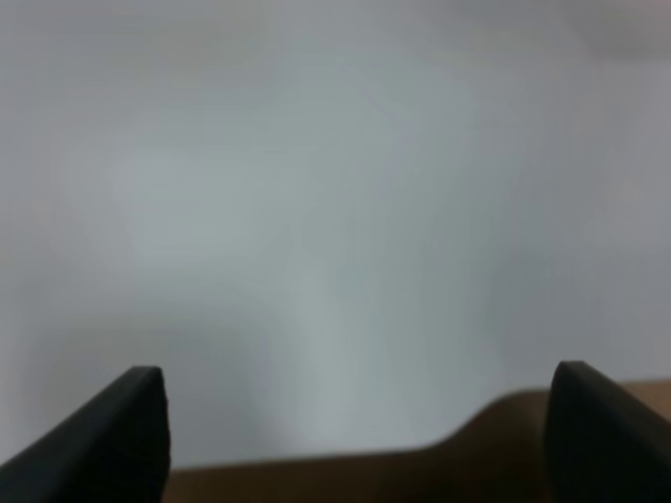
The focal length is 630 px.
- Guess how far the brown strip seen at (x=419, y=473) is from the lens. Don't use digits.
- Thirteen inches
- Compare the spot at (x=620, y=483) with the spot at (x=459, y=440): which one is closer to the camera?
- The spot at (x=620, y=483)
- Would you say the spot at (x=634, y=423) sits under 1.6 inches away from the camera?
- No
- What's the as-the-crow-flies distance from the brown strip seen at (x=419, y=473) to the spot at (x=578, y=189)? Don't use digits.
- Seven inches
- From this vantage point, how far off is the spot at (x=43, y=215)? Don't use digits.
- Fourteen inches
